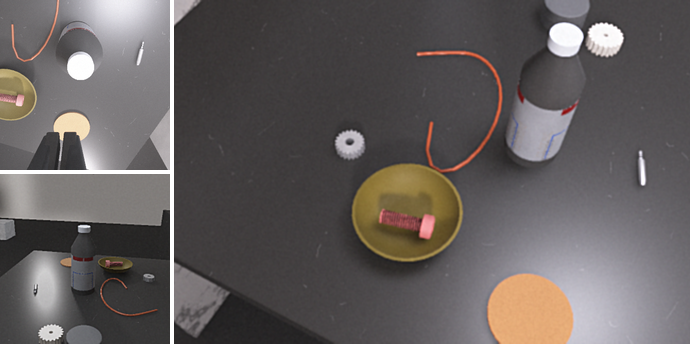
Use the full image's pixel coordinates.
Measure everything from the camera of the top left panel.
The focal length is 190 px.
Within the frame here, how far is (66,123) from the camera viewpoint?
1.492ft

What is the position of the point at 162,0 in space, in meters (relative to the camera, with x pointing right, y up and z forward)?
(0.145, 0.157, 0.361)

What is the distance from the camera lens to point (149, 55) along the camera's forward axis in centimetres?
40.2

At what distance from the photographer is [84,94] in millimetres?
431

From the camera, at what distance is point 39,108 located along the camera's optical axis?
439mm

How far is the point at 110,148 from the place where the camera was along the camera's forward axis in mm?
497

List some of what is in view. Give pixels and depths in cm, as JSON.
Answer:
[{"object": "bowl", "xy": [8, 87], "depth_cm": 41.0}, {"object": "plug", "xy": [139, 54], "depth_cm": 39.1}, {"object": "bottle", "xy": [80, 45], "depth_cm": 23.7}, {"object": "bolt", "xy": [10, 98], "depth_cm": 39.8}, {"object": "coaster", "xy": [72, 124], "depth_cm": 45.7}]

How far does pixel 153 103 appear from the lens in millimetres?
449

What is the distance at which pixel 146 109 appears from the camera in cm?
45.6

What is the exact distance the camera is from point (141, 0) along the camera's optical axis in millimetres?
359
